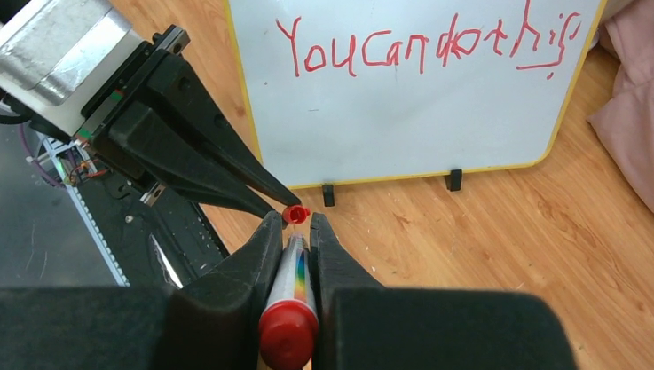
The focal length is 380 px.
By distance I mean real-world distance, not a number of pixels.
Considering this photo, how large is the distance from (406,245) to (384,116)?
169 mm

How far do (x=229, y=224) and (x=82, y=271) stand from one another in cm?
19.8

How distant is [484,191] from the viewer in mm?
497

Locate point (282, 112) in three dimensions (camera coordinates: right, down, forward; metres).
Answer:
(-0.047, -0.077, 0.402)

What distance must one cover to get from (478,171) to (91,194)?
51.3 cm

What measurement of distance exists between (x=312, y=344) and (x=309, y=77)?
1.107 feet

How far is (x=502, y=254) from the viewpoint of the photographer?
480 millimetres

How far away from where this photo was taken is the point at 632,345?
45.6 centimetres

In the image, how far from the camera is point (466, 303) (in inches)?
1.38

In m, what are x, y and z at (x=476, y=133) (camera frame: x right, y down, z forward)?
(0.171, -0.059, 0.440)

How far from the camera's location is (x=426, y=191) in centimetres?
49.8

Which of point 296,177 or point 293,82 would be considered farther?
point 296,177

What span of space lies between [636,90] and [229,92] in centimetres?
49.6

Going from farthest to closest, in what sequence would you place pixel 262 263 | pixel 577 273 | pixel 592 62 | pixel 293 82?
pixel 592 62
pixel 577 273
pixel 293 82
pixel 262 263

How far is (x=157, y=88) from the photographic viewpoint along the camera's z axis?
0.181 m

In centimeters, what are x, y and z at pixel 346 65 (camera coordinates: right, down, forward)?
(1.9, -11.8, 37.4)

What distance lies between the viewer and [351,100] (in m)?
0.400

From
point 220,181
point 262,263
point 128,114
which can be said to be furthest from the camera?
point 220,181

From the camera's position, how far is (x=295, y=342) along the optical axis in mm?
71

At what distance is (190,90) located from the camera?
0.194 metres

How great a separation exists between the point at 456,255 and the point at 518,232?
8.4 centimetres

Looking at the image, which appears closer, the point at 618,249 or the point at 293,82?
the point at 293,82
